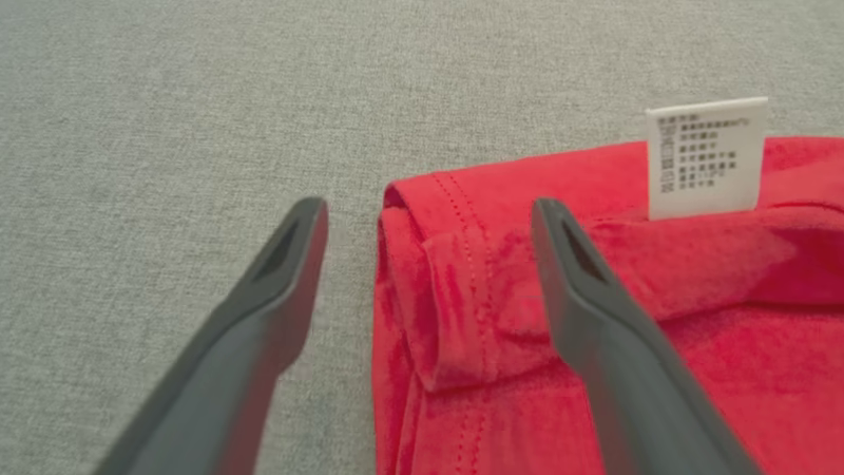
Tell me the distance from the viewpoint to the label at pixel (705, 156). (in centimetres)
12.3 cm
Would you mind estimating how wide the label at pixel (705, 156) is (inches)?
1.1 in
